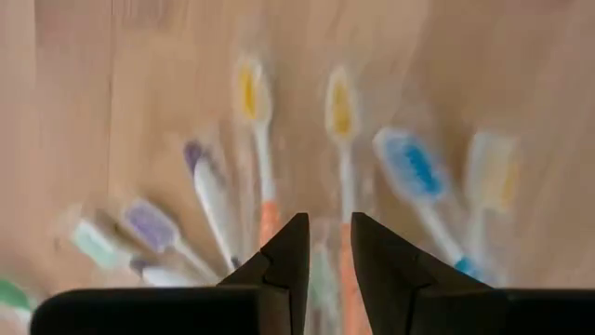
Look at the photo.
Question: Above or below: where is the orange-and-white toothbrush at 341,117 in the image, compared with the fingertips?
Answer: The orange-and-white toothbrush at 341,117 appears above the fingertips in the image.

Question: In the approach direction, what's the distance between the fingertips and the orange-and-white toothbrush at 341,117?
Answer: 3.7 centimeters from the fingertips.

